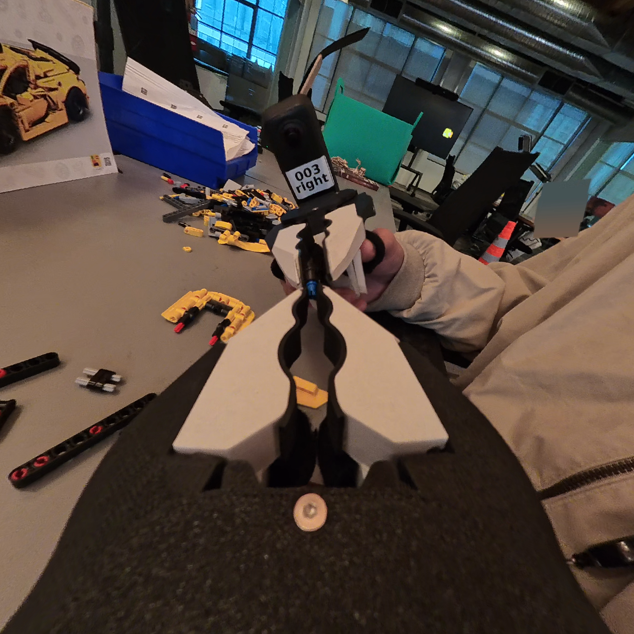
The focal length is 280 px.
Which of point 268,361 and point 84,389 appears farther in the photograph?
point 84,389

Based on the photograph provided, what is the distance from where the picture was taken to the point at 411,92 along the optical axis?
481.9 centimetres

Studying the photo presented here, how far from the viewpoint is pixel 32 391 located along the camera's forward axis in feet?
0.568

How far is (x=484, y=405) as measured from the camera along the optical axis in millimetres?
277

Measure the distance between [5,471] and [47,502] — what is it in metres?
0.028

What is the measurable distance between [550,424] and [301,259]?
0.239 metres

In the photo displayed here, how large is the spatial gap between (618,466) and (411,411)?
215 millimetres

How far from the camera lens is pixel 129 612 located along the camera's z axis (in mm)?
39

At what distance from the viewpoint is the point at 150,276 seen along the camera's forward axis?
0.952ft

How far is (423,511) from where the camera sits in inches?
1.97

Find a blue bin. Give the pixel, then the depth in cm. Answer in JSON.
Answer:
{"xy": [169, 140], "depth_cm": 49.8}

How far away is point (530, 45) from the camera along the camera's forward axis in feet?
13.120

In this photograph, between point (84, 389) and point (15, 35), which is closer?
point (84, 389)

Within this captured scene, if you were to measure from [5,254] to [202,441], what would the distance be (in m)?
0.320

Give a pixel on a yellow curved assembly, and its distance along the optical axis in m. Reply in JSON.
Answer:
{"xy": [209, 304], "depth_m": 0.277}

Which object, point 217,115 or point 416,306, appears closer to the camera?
point 416,306

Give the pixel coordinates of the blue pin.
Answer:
[311,289]

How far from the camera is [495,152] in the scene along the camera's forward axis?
1.262 m

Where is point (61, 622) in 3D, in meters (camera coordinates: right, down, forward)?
(-0.035, 0.042, 0.039)

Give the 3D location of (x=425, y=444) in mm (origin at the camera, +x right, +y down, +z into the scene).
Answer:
(25, 29, 65)
